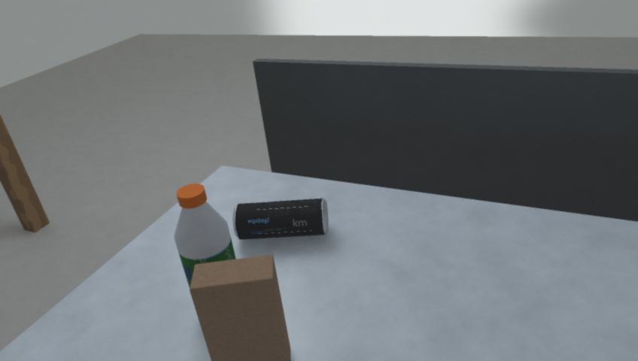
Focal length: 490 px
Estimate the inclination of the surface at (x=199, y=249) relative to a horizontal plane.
Approx. 88 deg.
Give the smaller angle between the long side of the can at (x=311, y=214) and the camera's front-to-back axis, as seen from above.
Approx. 84 deg.
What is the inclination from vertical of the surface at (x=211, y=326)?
Approx. 0 deg.
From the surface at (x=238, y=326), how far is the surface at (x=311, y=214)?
Approx. 25 centimeters.
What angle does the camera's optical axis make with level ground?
Approx. 30 deg.
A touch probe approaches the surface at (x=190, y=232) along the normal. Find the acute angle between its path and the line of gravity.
Approx. 63 deg.
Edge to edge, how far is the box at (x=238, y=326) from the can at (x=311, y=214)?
Approx. 19 centimeters.
